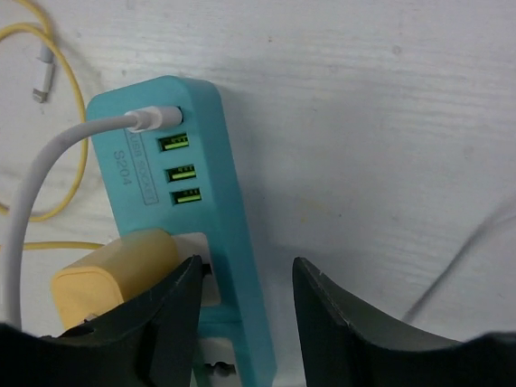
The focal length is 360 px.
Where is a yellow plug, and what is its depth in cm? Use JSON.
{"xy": [131, 264], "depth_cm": 12.2}
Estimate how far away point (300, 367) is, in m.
0.19
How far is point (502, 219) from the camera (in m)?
0.14
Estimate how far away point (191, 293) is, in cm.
12.0
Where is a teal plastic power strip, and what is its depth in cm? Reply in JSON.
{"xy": [172, 178], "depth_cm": 14.0}
